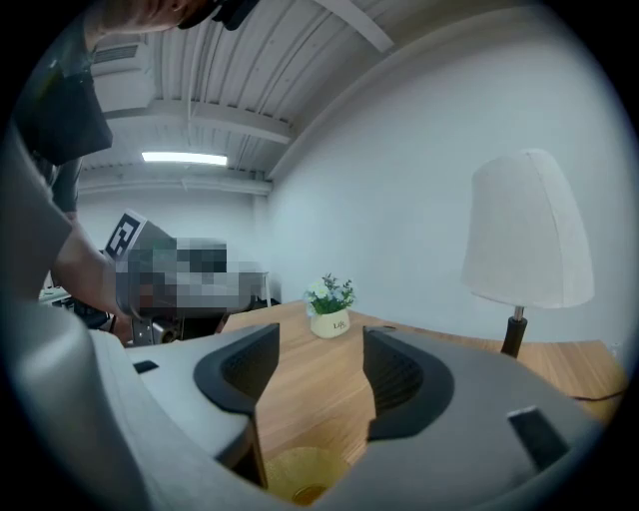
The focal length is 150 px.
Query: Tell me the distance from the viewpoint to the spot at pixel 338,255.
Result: 4.6 ft
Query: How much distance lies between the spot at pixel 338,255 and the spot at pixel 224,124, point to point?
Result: 6.5 ft
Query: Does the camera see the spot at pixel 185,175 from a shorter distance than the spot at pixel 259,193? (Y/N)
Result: Y
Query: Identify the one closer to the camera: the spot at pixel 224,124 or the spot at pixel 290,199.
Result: The spot at pixel 224,124
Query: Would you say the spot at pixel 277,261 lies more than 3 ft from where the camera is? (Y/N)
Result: Y
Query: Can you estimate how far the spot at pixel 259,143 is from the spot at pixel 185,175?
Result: 4.4 ft
